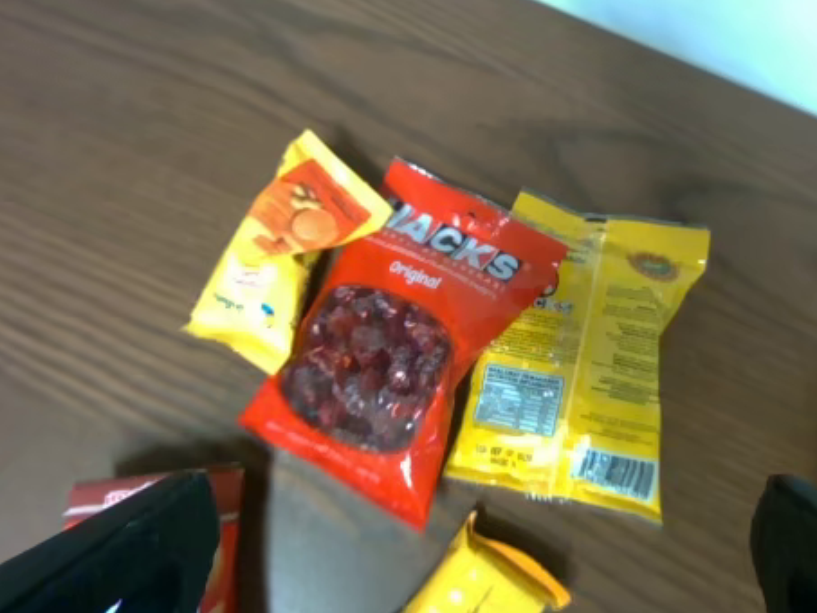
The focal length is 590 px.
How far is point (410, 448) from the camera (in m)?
0.275
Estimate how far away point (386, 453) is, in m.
0.277
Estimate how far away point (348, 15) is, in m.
0.382
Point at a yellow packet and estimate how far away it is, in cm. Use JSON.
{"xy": [558, 440], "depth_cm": 29.6}
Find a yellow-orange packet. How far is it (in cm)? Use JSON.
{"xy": [489, 583], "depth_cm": 27.8}
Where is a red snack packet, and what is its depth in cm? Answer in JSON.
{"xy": [433, 280], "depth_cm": 30.7}
